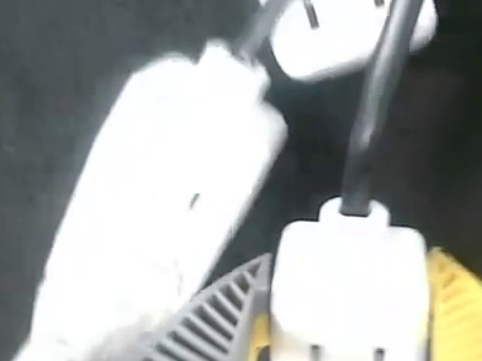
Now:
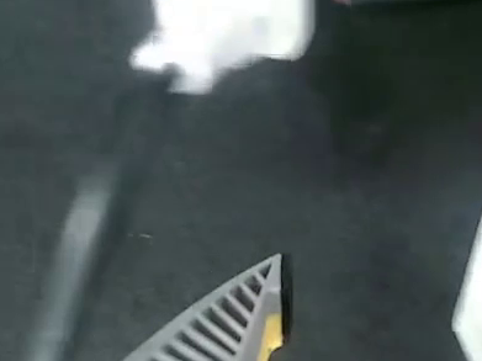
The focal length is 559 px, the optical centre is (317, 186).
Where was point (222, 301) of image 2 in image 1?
on the gripper
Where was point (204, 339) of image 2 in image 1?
on the gripper
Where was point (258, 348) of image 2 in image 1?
on the gripper
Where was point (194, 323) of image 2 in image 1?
on the gripper
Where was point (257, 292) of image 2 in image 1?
on the gripper
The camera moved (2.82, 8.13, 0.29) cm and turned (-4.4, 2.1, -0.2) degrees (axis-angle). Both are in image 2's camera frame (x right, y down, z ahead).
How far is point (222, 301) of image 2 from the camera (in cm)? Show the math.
Match in image 1: it moves with the camera, so can't triangulate
Estimated depth ≈ 11.0 cm
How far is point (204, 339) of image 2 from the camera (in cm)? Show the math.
Match in image 1: it moves with the camera, so can't triangulate
Estimated depth ≈ 9.8 cm
